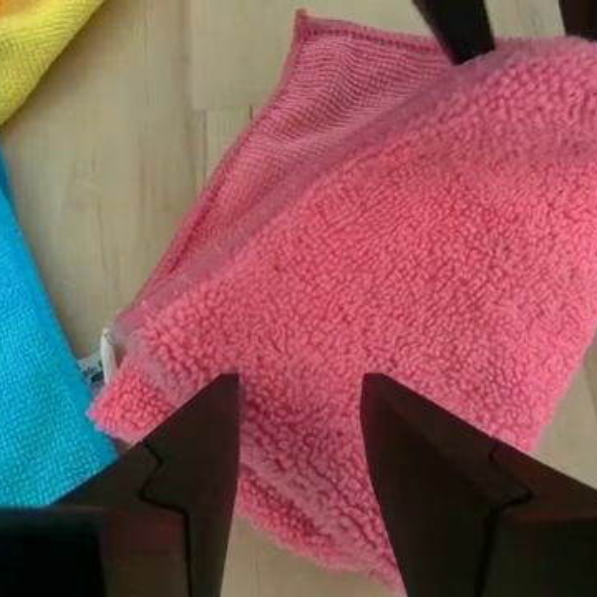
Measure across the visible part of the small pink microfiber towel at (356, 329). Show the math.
Actual size ~ 13.5 cm
Opposite edges: (244, 515), (531, 41)
Size in pixels = sqrt((531 - 244)**2 + (515 - 41)**2) = 554 px
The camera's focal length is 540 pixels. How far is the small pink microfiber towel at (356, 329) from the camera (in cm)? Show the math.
Depth = focal length * actual size / size in pixels = 540 * 13.5 / 554 = 13.2 cm
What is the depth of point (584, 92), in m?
0.131
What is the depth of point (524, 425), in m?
0.132
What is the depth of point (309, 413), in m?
0.123
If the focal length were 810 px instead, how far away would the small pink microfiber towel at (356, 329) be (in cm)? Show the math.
Depth = focal length * actual size / size in pixels = 810 * 13.5 / 554 = 19.7 cm
